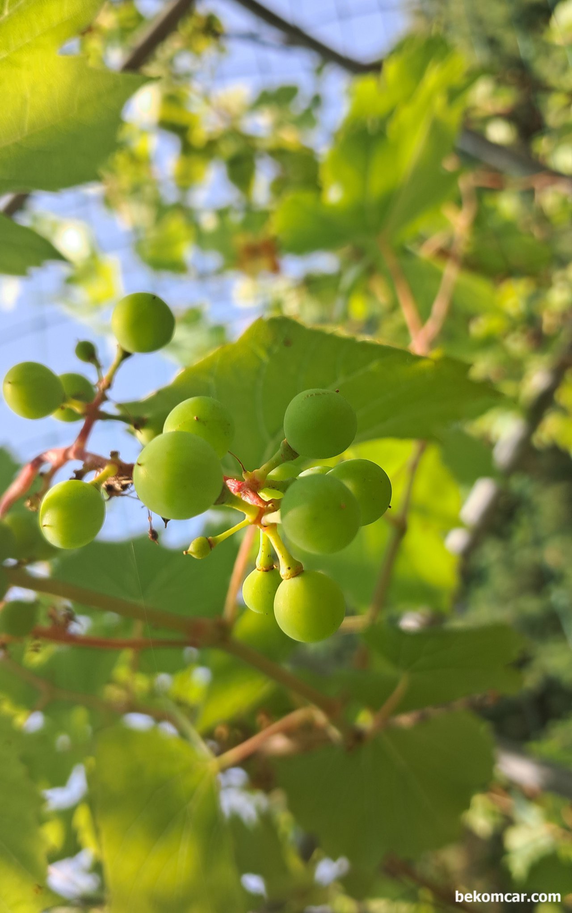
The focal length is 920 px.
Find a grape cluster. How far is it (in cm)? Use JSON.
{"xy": [314, 515], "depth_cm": 12.3}
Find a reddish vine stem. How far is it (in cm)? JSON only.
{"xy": [105, 642], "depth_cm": 20.3}
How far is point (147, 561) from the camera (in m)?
0.255
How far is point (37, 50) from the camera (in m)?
0.167
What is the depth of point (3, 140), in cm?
16.9
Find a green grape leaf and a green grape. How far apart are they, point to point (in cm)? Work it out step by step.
Green grape leaf: at (323, 364), depth: about 16.9 cm
Green grape: at (178, 476), depth: about 12.6 cm
Gap in the image plane: about 2.9 cm
Depth gap = 16.9 - 12.6 = 4.3 cm
Straight-line distance = sqrt(gap in the image plane^2 + depth gap^2) = sqrt(2.9^2 + 4.3^2) = 5.2 cm
